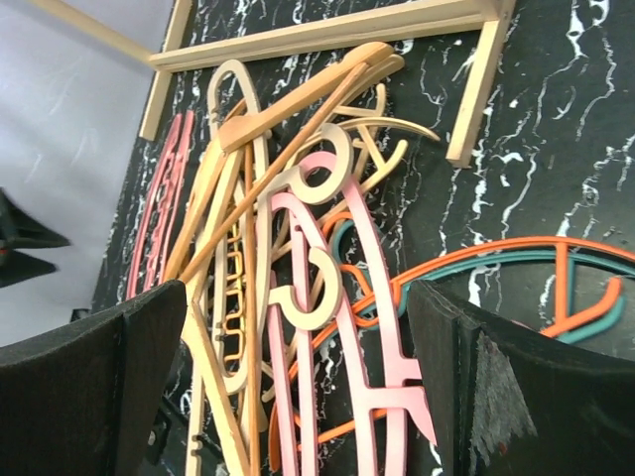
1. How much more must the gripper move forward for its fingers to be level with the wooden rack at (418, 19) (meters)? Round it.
~0.32 meters
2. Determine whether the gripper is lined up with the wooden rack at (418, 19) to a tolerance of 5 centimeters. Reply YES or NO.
NO
